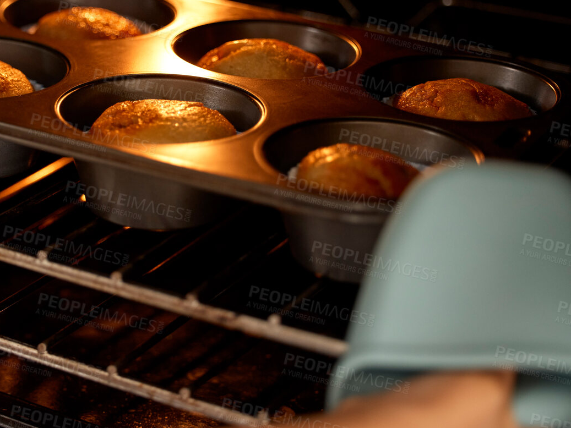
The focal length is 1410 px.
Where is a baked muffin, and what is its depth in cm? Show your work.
Pixel: (159, 122)
Endpoints: (92, 124), (232, 124)
Size in pixels = 232 − 92 = 140 px
Physical size ≈ 5.9 cm
Distance = focal length × physical size ÷ size in pixels = 1410 × 5.9 ÷ 140 = 59.4 cm
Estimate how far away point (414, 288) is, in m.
0.483
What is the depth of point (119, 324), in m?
0.659
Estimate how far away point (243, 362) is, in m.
0.636
